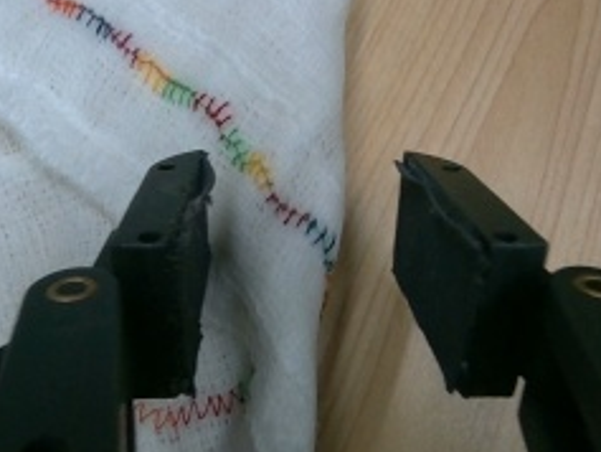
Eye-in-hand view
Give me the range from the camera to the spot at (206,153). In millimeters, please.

Around 100 millimeters.

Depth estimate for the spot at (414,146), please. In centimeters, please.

That's 12.6 centimeters.

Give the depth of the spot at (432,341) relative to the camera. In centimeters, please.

Maybe 9.0 centimeters.

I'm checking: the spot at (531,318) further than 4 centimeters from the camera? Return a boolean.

True

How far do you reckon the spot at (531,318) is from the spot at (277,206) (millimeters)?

Estimated: 48 millimeters.

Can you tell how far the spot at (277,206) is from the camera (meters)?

Roughly 0.105 meters from the viewpoint.

